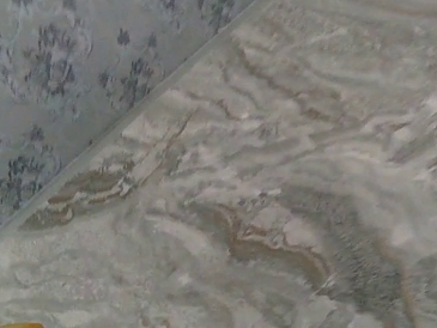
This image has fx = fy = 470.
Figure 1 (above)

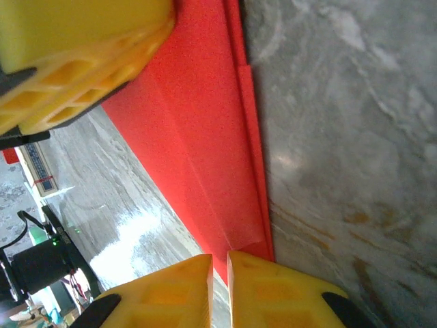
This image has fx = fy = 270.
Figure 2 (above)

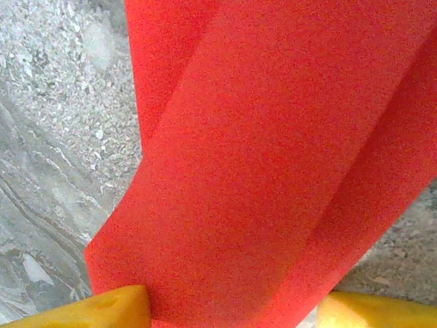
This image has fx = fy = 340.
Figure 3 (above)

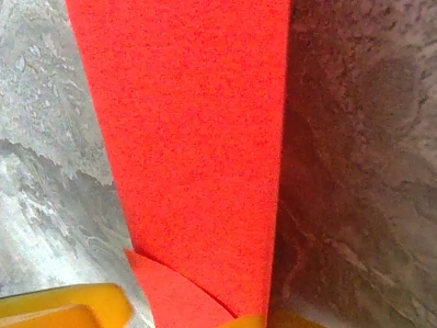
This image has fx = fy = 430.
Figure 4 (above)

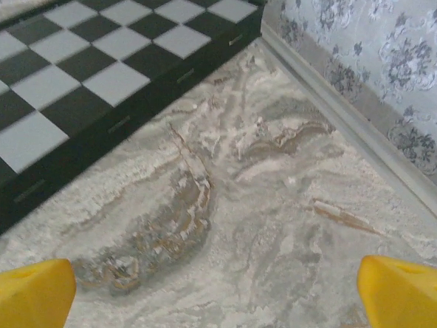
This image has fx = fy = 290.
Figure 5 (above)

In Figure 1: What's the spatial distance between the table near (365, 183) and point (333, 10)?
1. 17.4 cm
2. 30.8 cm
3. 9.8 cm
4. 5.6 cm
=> 1
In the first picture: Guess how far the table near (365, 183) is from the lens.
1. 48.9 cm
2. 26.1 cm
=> 2
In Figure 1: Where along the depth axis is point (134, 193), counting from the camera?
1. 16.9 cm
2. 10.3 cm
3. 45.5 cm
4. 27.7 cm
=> 4
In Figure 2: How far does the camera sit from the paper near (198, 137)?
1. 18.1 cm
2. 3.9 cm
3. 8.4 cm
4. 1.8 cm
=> 3
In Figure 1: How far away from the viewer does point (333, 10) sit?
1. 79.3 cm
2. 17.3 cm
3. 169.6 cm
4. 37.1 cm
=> 4
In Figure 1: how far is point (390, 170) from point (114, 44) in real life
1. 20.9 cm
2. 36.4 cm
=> 1
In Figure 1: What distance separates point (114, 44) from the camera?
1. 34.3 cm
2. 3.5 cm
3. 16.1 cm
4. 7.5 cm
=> 1
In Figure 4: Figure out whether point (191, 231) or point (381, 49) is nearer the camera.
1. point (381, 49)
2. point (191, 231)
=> 1
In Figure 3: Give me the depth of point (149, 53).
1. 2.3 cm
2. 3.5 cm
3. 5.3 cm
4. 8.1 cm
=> 4
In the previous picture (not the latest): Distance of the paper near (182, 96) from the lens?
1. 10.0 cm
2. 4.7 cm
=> 1
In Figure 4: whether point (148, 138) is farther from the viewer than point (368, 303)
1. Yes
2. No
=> 1
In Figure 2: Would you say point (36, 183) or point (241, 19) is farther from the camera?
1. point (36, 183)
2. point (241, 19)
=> 1
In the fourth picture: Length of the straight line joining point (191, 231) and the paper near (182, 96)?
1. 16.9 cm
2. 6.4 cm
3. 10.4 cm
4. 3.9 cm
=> 4
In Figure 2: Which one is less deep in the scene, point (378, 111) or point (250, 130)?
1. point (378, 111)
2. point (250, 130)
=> 1
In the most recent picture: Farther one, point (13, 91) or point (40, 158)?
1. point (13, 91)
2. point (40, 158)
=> 1
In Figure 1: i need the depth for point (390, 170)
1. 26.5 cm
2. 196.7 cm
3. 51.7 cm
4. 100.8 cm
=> 1
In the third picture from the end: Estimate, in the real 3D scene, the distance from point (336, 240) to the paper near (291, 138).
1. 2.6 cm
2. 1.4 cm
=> 1
